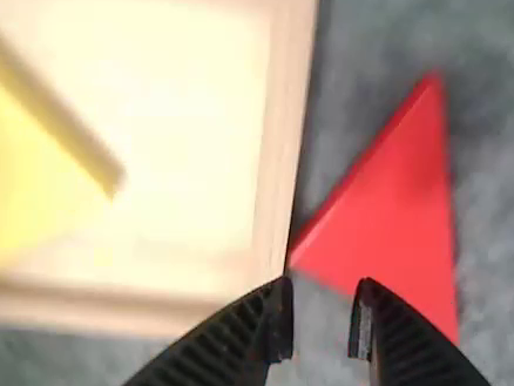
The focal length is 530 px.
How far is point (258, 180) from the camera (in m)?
0.154
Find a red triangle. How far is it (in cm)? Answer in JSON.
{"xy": [383, 227], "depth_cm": 16.8}
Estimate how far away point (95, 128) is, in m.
0.156
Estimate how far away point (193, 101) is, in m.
0.149
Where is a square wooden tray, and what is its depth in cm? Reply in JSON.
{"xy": [174, 48], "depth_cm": 14.2}
